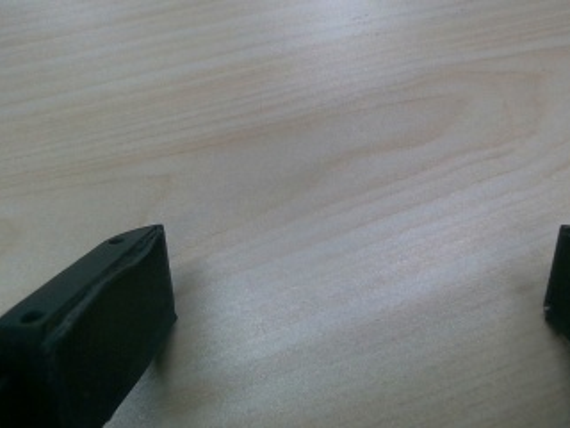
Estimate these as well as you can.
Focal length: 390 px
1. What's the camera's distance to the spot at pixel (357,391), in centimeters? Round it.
About 9 centimeters.
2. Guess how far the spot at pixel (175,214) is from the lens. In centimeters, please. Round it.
About 11 centimeters.
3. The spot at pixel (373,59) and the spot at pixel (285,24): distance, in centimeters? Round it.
About 4 centimeters.
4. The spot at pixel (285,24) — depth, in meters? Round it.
About 0.15 meters.
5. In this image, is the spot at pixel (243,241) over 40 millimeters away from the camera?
Yep.
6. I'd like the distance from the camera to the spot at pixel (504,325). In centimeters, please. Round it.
About 9 centimeters.
